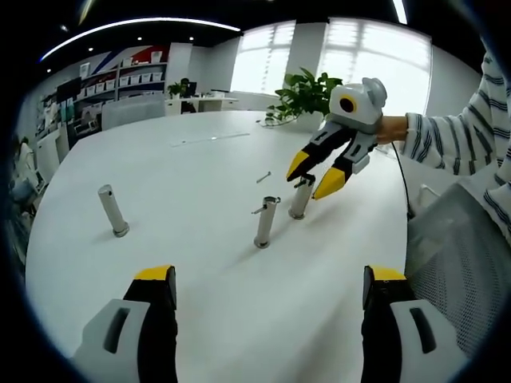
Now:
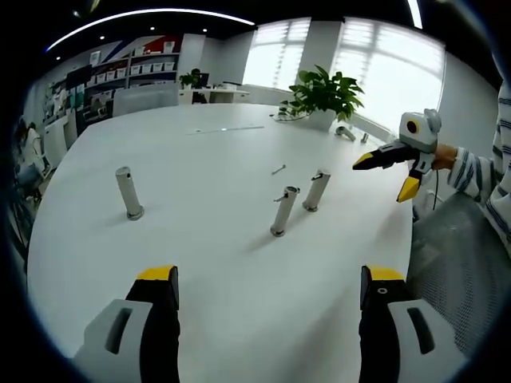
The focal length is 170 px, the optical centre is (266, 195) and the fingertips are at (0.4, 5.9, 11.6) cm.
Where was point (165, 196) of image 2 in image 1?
[149, 211]
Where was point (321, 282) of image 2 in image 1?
[310, 293]
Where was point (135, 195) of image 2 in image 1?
[119, 212]
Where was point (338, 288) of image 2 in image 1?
[329, 297]
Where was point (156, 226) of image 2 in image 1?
[141, 241]
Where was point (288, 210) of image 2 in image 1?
[269, 221]
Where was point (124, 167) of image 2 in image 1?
[107, 184]
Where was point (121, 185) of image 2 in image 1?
[104, 203]
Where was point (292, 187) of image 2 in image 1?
[271, 197]
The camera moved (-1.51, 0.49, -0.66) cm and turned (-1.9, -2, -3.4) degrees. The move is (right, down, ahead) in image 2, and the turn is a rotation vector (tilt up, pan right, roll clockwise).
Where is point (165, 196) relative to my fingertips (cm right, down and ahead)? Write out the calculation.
In image 1: (149, 211)
Lens distortion: too large to triangulate
Estimated depth ≈ 21.1 cm
Right of the camera ≈ -14.3 cm
Down from the camera ≈ 0.2 cm
Offset = (right, down, depth) - fingertips = (-14.3, 0.2, 21.1) - (0.4, 5.9, 11.6) = (-14.7, -5.7, 9.5) cm
Between the fingers? no
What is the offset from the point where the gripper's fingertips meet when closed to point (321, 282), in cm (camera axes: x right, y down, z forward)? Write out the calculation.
In image 1: (310, 293)
Lens distortion: too large to triangulate
Estimated depth ≈ 15.6 cm
Right of the camera ≈ 5.9 cm
Down from the camera ≈ 9.3 cm
Offset = (right, down, depth) - fingertips = (5.9, 9.3, 15.6) - (0.4, 5.9, 11.6) = (5.5, 3.4, 4.0) cm
Between the fingers? no
